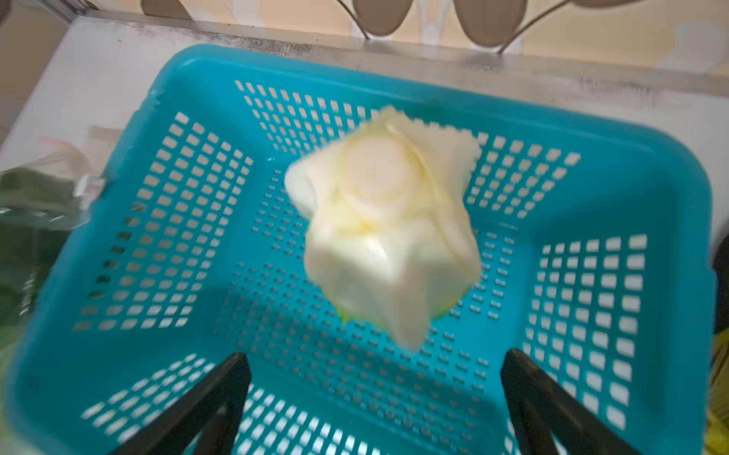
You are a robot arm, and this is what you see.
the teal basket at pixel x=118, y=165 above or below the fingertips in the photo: Above.
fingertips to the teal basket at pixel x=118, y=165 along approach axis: 5 inches.
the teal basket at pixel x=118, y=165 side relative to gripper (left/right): Left.
